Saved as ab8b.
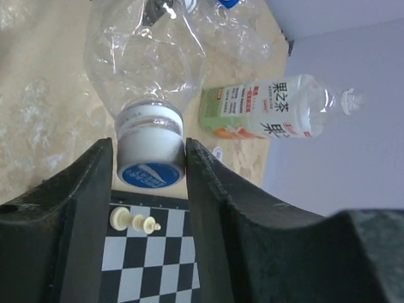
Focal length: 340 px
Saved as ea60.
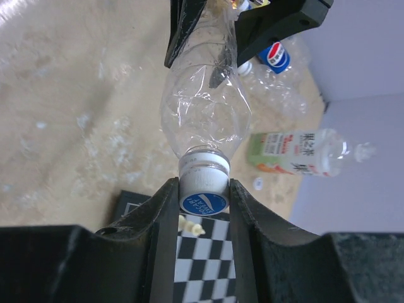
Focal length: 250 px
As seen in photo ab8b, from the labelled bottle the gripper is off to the left.
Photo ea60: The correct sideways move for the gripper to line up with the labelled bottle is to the right.
